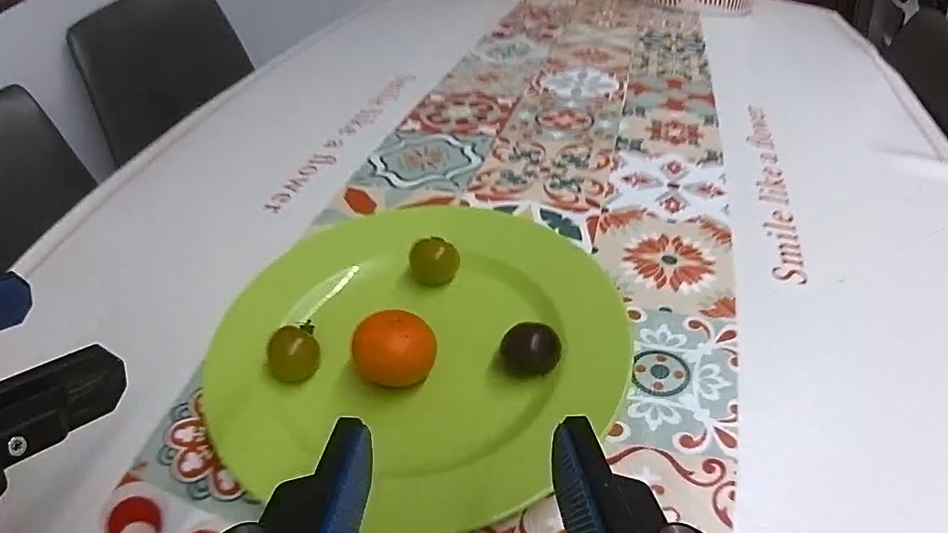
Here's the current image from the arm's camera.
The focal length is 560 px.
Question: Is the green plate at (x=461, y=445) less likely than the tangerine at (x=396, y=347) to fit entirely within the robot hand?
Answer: yes

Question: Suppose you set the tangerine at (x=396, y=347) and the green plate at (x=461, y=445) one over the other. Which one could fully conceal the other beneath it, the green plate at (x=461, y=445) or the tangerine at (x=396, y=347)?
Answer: the green plate

